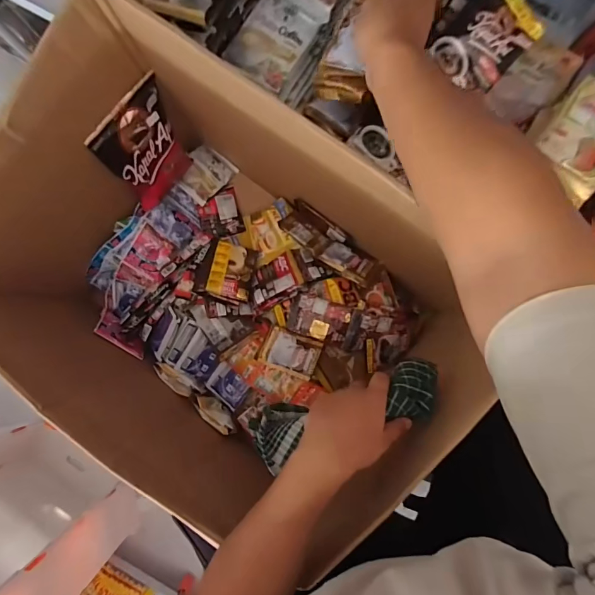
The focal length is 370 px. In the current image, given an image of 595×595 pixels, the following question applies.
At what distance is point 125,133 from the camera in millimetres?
548

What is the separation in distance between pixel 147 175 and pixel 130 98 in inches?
4.21

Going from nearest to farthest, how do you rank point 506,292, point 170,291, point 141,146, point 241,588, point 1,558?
point 506,292 < point 241,588 < point 141,146 < point 170,291 < point 1,558

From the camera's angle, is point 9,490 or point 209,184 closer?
point 209,184

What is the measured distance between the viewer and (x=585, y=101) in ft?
1.50

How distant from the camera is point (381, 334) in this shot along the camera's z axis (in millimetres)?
624

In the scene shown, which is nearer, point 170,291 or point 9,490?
point 170,291

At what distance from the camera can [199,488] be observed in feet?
1.52

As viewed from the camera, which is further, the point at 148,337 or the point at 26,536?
the point at 26,536

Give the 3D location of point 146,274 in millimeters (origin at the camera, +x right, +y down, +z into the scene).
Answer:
(-282, -38, 670)

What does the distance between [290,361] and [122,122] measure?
1.425ft

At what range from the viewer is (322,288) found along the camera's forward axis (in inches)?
25.89

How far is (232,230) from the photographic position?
2.393ft

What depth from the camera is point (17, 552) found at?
81.2cm

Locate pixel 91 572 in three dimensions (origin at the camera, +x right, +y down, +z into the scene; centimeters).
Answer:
(-45.6, 60.9, 70.2)

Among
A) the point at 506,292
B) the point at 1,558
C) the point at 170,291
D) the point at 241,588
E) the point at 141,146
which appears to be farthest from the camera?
the point at 1,558

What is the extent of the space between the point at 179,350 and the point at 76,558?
0.51 m

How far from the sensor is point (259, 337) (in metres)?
0.67

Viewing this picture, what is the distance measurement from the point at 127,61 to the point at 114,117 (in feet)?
0.22

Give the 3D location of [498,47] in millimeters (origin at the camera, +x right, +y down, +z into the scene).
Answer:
(208, -258, 459)

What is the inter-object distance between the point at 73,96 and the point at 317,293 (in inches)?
17.11

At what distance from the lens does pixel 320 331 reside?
0.63 metres

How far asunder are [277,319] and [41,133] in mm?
425
